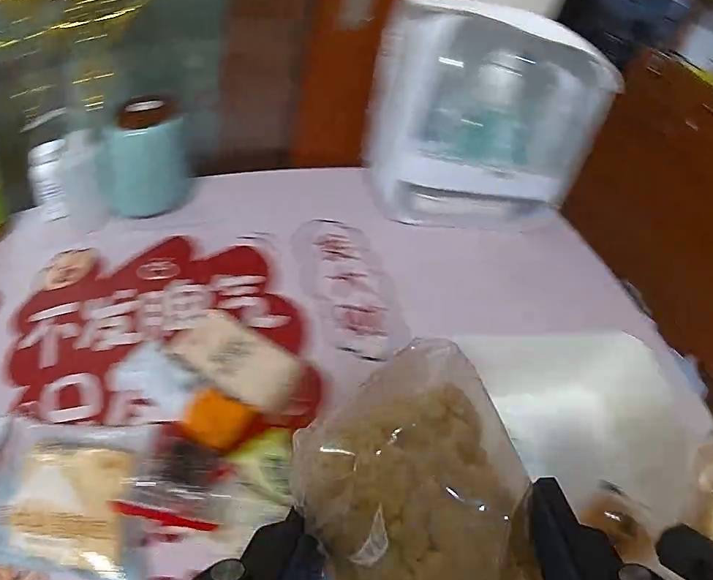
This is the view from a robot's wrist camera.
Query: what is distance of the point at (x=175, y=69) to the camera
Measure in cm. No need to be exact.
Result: roughly 54 cm
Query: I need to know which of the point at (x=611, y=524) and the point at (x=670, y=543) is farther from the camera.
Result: the point at (x=611, y=524)
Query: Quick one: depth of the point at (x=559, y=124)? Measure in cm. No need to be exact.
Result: roughly 51 cm
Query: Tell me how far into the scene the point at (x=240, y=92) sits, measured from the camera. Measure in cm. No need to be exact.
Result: roughly 60 cm
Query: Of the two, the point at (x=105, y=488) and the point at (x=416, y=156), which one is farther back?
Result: the point at (x=416, y=156)
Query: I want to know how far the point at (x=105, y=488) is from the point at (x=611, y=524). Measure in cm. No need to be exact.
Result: roughly 39 cm
